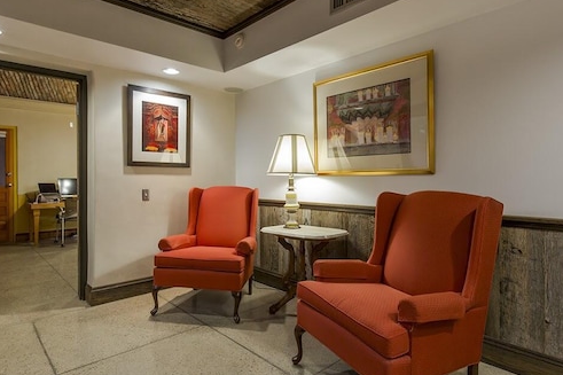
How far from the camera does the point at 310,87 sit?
10.6 ft

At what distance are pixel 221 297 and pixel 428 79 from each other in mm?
2569

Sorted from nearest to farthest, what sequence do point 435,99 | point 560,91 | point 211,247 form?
point 560,91
point 435,99
point 211,247

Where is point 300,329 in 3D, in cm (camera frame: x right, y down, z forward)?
(11, 86, 199)

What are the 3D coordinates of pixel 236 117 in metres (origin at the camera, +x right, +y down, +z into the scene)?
(-0.56, -0.87, 4.10)

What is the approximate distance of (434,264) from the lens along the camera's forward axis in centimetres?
187

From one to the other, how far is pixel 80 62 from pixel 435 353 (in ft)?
11.1

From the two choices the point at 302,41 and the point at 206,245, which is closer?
the point at 302,41

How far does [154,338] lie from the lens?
2.31m

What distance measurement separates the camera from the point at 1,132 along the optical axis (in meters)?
5.59

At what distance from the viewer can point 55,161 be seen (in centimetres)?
609

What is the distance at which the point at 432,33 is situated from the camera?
7.89 feet

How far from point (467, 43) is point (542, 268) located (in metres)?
1.46

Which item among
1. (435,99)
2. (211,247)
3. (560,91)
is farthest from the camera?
(211,247)

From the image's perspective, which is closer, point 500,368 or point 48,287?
point 500,368

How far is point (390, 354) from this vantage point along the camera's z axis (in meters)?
1.40

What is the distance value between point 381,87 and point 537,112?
102 centimetres

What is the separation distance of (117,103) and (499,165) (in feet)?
10.3

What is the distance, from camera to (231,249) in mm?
3012

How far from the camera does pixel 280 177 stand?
141 inches

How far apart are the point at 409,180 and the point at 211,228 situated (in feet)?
6.03

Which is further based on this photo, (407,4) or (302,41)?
(302,41)

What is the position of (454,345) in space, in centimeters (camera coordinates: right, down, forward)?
(81, 74, 158)
